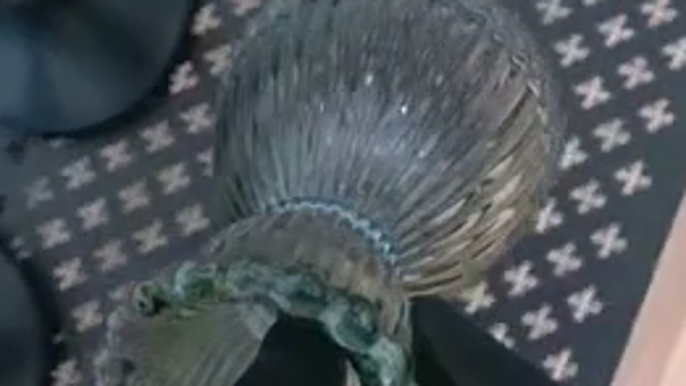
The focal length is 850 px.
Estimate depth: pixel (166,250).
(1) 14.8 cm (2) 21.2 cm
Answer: (2)
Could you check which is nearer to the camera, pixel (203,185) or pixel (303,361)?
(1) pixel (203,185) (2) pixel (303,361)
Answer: (2)
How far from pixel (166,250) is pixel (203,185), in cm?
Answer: 1.9 cm.
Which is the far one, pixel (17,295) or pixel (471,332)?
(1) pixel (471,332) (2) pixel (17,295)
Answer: (2)
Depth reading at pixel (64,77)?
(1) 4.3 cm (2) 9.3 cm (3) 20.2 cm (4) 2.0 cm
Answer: (3)
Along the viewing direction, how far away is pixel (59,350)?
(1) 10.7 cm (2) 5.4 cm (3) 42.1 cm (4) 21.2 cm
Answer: (4)
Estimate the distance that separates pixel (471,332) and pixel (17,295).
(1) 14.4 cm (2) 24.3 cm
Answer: (1)
